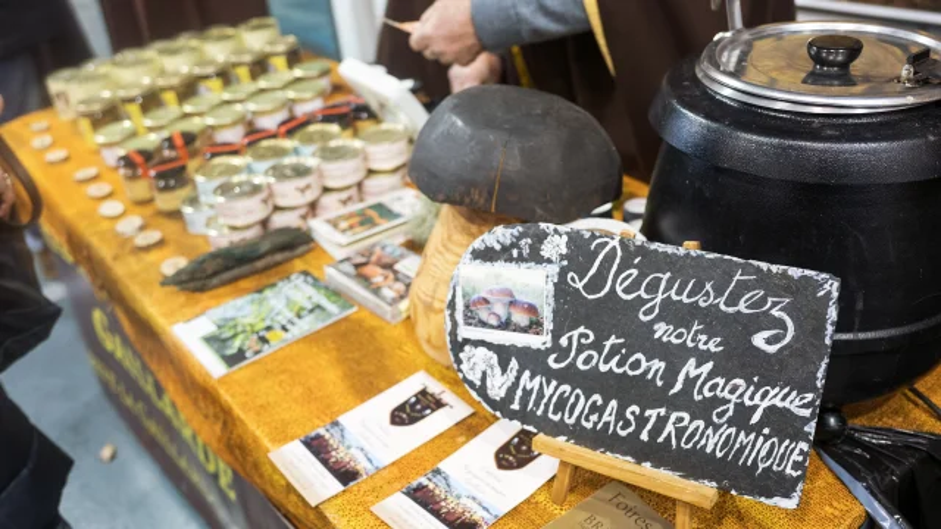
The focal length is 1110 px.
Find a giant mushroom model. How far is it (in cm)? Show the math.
Position in the image: (500, 180)
Edge pixels: (409, 306), (568, 103)
Apparent size = √((568 - 409)² + (306 - 103)²) = 258 px
True size ≈ 25.3 cm
Distance = focal length · true size / apparent size = 1110 · 25.3 / 258 = 108.8 cm
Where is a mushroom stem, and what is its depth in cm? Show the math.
Position in the image: (441, 272)
Edge pixels: (422, 347), (466, 207)
Apparent size = √((466 - 422)² + (347 - 207)²) = 147 px
True size ≈ 15.7 cm
Distance = focal length · true size / apparent size = 1110 · 15.7 / 147 = 118.6 cm
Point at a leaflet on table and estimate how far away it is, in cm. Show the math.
Position in the image: (369, 437)
Edge pixels: (287, 478), (453, 394)
Apparent size = √((453 - 287)² + (478 - 394)²) = 186 px
True size ≈ 19.0 cm
Distance = focal length · true size / apparent size = 1110 · 19.0 / 186 = 113.4 cm
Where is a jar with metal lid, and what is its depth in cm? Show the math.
Position in the image: (243, 202)
Edge pixels: (215, 204), (271, 197)
Apparent size = √((271 - 215)² + (204 - 197)²) = 56 px
True size ≈ 7.5 cm
Distance = focal length · true size / apparent size = 1110 · 7.5 / 56 = 148.7 cm
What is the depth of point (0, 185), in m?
1.454
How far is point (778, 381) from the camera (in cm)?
90.9
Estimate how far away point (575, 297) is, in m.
0.948
